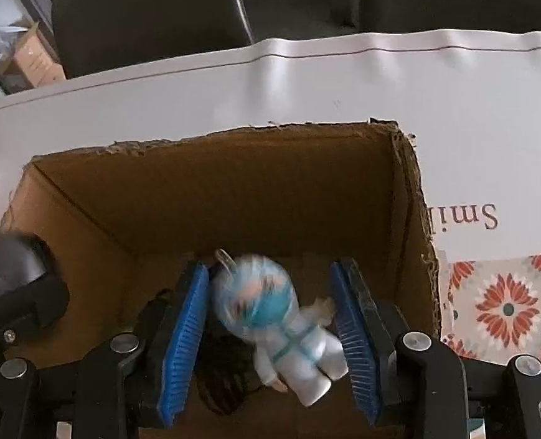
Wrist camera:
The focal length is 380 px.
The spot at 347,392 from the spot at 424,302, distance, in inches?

5 inches

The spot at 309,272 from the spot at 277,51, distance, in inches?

11 inches

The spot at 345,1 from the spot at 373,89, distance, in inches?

50 inches

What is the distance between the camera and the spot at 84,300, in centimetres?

27 centimetres

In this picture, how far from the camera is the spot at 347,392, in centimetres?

24 centimetres

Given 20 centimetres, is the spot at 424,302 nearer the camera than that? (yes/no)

Yes

